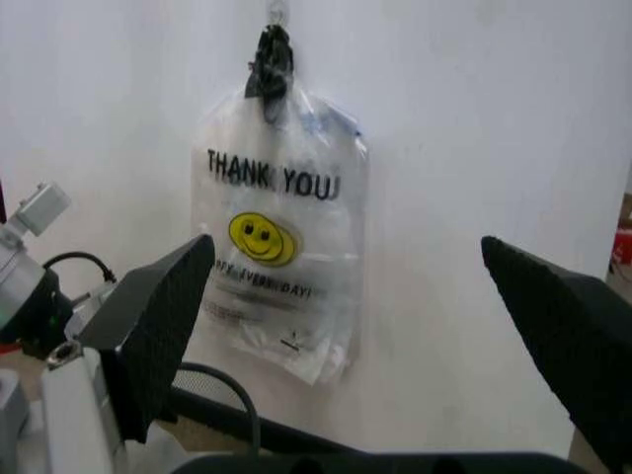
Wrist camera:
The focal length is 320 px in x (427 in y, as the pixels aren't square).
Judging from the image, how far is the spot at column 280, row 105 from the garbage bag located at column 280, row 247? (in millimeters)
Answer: They're about 179 mm apart.
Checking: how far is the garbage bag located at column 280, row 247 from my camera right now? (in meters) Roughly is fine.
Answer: About 0.56 m from the camera.
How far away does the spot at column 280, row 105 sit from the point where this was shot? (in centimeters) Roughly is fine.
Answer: 53 cm from the camera.
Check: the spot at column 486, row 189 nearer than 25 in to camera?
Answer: yes
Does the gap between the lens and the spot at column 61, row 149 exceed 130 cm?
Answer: no
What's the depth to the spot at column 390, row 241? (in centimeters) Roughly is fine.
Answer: 53 cm, roughly.
